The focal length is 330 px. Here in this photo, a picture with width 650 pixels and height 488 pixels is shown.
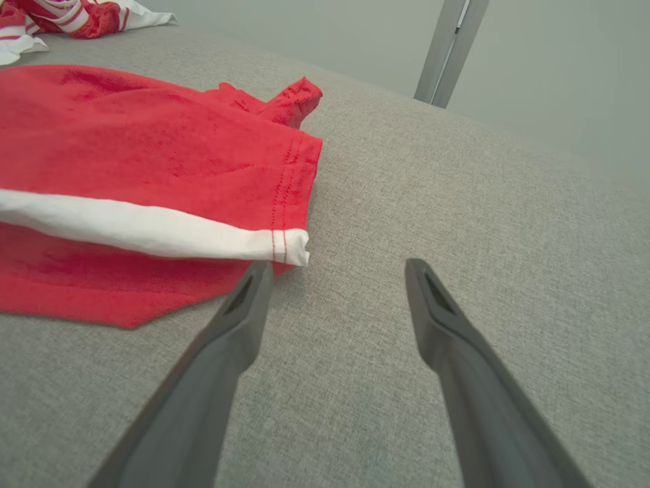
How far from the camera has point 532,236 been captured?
234mm

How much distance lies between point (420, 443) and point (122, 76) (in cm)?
24.9

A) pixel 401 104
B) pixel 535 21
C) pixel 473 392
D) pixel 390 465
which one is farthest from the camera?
pixel 535 21

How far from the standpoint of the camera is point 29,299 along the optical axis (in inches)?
6.18

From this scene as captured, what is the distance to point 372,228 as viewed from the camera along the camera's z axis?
21.3cm

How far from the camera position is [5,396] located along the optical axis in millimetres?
140

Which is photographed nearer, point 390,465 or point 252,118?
point 390,465

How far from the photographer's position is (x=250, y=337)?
8.5cm

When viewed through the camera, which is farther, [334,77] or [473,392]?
[334,77]

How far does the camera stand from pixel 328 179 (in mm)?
239

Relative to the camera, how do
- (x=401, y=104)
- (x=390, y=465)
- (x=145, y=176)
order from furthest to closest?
(x=401, y=104), (x=145, y=176), (x=390, y=465)

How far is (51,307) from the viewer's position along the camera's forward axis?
15.6 centimetres

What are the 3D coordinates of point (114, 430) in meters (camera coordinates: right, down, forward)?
(-0.087, 0.077, 0.135)

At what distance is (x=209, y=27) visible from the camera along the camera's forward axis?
0.790m

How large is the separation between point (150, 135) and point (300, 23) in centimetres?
68.4

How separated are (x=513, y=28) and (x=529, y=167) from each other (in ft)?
1.415

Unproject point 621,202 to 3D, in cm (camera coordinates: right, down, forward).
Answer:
(27.7, -3.9, 30.2)

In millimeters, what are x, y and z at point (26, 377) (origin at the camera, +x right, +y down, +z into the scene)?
(-134, 60, 144)

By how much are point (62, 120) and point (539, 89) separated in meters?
0.735

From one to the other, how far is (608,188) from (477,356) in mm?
359

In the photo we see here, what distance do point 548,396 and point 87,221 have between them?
227 mm

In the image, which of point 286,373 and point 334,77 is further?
point 334,77

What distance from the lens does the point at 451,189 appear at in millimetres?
256
